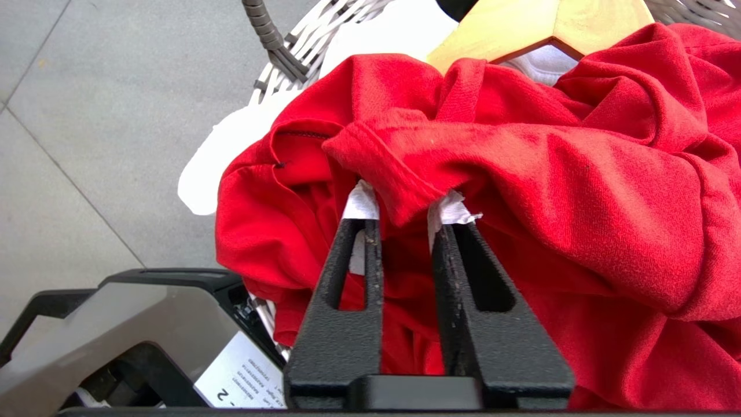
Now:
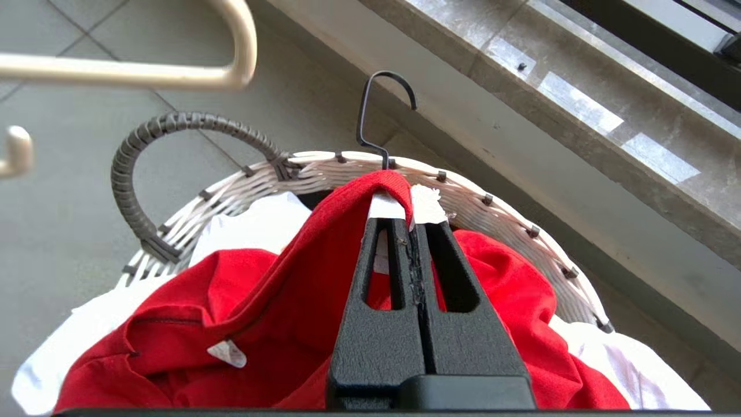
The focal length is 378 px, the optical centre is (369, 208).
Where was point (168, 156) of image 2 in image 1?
out of view
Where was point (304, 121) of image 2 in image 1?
out of view
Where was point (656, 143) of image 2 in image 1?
out of view
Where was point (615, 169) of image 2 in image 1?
out of view
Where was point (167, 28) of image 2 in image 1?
out of view
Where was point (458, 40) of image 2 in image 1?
out of view
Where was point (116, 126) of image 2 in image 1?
out of view
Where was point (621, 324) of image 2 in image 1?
out of view
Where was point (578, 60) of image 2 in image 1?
out of view
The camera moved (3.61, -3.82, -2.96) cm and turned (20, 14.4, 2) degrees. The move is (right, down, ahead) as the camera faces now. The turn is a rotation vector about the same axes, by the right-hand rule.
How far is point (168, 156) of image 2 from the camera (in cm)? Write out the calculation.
Same point in image 1: out of view, so can't triangulate
Depth by eye ≈ 69.3 cm
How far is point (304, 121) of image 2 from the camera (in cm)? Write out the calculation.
Same point in image 1: out of view, so can't triangulate
Depth by eye ≈ 69.9 cm
